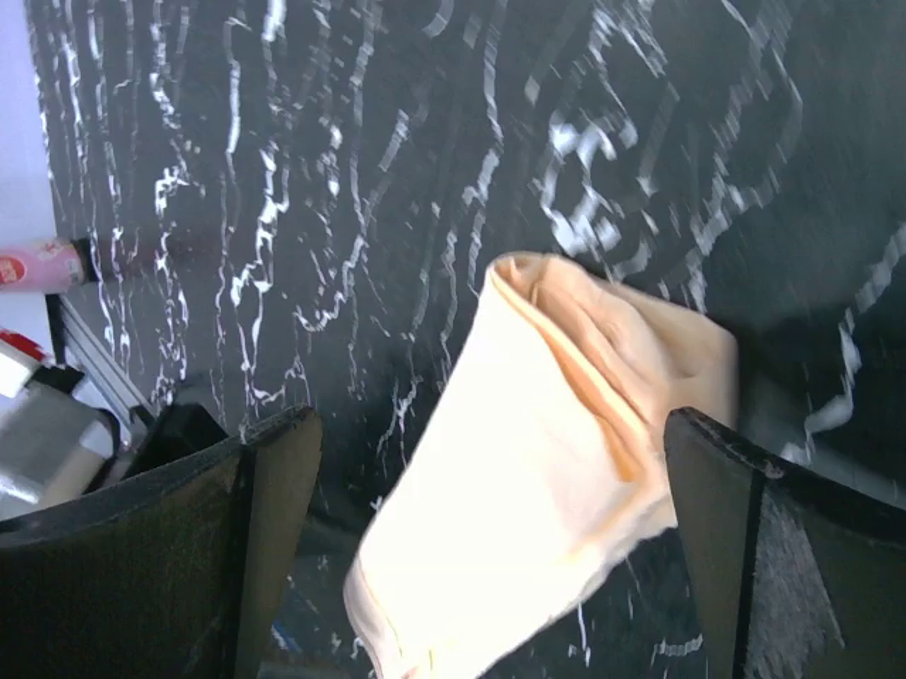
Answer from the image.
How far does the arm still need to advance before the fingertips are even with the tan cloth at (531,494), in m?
~0.017 m
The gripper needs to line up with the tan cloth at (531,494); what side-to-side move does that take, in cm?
1.1 cm right
